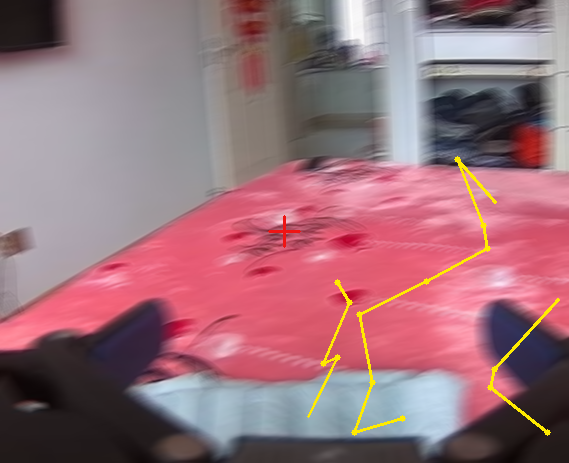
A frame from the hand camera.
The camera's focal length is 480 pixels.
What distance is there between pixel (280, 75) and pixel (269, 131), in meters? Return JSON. {"estimate_m": 0.41}
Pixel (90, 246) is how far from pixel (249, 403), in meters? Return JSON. {"estimate_m": 1.74}
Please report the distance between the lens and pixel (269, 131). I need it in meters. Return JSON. {"estimate_m": 3.20}
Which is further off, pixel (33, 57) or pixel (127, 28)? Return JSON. {"estimate": "pixel (127, 28)"}
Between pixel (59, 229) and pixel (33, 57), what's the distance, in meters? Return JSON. {"estimate_m": 0.69}
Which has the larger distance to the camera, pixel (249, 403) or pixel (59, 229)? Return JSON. {"estimate": "pixel (59, 229)"}
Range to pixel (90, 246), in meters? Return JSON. {"estimate_m": 2.02}
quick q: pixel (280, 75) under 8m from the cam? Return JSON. {"estimate": true}
